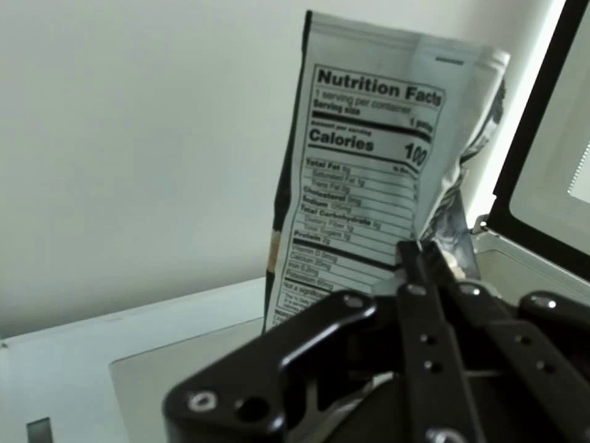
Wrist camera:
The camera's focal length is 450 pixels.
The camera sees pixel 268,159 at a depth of 12.2 in.
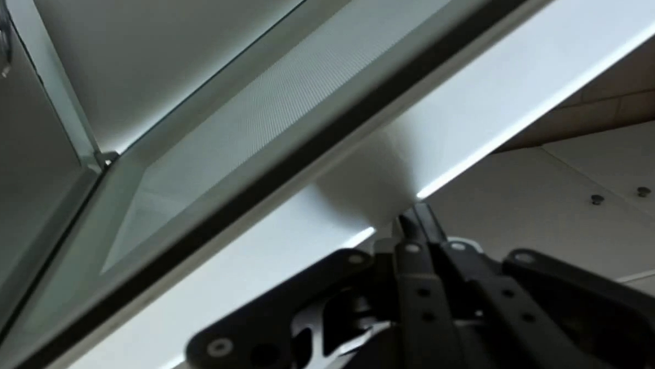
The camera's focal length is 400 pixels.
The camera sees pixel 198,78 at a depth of 15.9 in.
